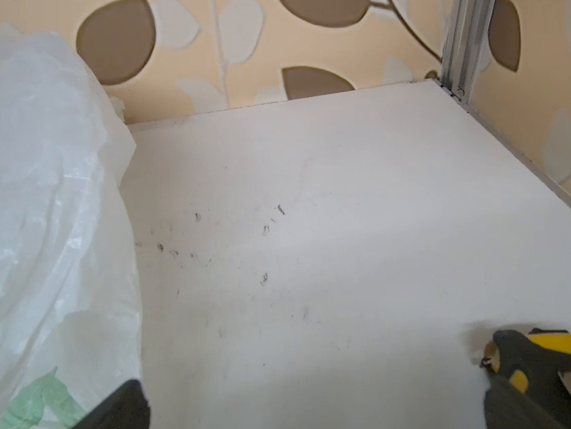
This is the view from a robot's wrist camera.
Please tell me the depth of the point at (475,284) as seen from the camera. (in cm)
about 22 cm
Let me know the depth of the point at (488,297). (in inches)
about 8 in
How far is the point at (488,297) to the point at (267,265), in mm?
about 148 mm
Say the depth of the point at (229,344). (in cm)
about 21 cm
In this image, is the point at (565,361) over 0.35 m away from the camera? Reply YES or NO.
NO
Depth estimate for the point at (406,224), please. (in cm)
about 26 cm
